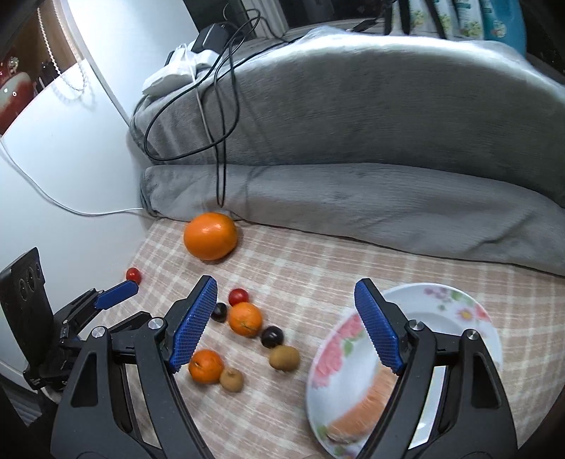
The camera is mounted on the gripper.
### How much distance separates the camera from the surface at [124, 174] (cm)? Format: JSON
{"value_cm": 35.9}

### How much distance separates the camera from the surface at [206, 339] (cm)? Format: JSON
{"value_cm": 22.8}

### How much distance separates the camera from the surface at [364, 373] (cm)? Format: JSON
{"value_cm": 15.4}

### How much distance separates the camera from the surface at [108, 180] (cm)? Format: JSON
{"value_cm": 32.6}

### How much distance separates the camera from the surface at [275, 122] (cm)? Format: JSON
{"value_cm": 22.8}

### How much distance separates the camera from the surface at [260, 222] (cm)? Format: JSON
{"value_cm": 30.8}

